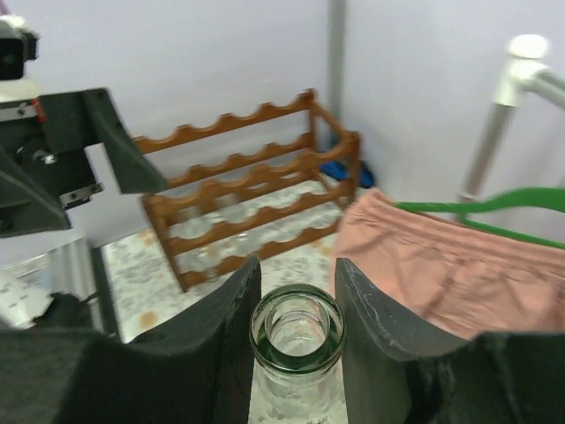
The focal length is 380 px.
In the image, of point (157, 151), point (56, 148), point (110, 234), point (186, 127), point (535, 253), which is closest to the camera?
point (56, 148)

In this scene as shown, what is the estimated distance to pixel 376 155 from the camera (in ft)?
3.235

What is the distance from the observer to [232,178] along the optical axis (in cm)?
102.6

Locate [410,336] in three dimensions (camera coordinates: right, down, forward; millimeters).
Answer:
(24, 24, 71)

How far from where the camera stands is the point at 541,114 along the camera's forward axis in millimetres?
541

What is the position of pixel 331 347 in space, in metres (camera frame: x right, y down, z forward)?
(0.015, 0.042, 0.117)

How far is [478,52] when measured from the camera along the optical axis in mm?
601

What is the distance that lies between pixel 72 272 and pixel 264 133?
0.562 meters

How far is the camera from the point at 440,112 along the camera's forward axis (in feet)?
2.367

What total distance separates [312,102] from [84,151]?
24.61 inches

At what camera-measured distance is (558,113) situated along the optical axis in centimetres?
51.8

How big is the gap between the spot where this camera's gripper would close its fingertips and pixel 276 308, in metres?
0.027

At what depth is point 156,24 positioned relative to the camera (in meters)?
0.750

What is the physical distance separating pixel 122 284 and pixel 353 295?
872 mm

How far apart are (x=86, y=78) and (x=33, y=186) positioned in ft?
1.865

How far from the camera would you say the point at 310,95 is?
2.932 feet

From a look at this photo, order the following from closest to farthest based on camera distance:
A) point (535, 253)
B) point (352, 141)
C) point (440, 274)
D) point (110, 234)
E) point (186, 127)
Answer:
point (535, 253) < point (440, 274) < point (352, 141) < point (186, 127) < point (110, 234)

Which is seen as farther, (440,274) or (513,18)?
(513,18)

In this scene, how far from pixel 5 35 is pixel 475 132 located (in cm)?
66.1

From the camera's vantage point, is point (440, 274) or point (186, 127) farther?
point (186, 127)

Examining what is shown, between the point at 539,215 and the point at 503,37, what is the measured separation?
272 mm

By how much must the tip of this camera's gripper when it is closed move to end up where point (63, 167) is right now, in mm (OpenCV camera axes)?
(-204, -60, 204)

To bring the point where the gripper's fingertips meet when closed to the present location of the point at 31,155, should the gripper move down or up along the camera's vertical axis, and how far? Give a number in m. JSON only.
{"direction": "up", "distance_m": 0.068}

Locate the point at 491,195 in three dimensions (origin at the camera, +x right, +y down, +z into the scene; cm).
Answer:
(38.5, -3.0, 68.0)

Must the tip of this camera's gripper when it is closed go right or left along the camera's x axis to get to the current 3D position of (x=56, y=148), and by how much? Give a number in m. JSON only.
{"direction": "left", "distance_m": 0.205}

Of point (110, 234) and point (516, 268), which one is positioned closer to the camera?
point (516, 268)

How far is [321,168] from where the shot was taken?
1.077 metres
